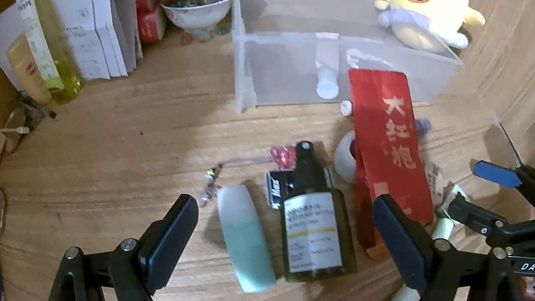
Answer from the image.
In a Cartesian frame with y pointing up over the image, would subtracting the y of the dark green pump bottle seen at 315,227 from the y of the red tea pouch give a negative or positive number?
positive

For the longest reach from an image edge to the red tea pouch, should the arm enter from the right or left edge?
left

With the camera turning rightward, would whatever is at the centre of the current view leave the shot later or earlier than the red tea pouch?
earlier

